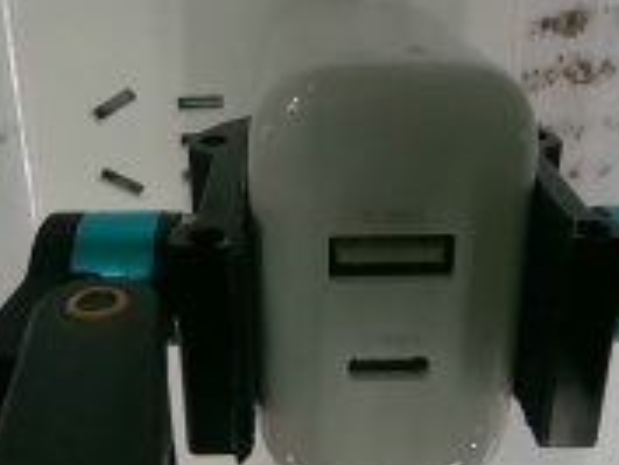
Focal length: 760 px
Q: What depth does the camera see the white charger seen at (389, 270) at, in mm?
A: Roughly 90 millimeters from the viewpoint.
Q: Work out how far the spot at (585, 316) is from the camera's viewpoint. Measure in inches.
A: Roughly 3.3 inches from the viewpoint.
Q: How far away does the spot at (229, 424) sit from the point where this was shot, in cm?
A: Depth: 8.8 centimeters.
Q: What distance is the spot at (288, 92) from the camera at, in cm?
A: Around 8.2 centimeters.
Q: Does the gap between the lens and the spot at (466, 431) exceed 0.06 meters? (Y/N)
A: Y
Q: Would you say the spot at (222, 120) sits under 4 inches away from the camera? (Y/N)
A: N
